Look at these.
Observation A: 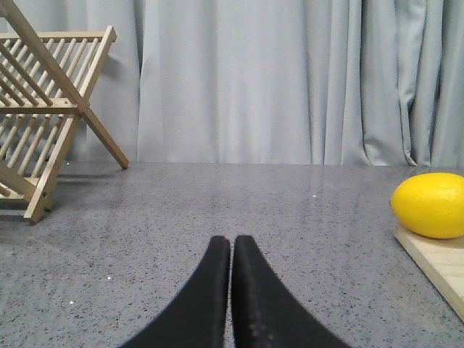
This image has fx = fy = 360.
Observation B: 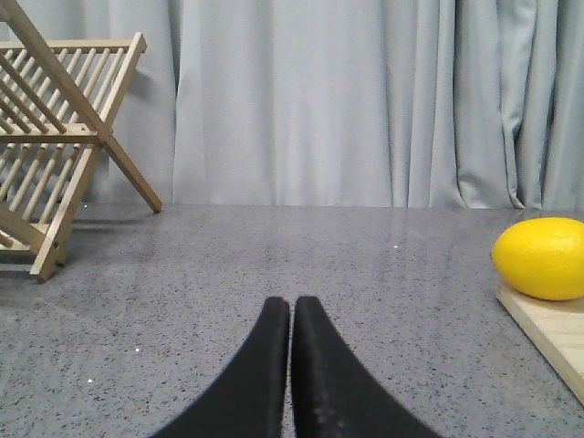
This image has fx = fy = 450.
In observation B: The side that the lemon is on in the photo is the right.
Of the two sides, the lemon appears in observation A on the right.
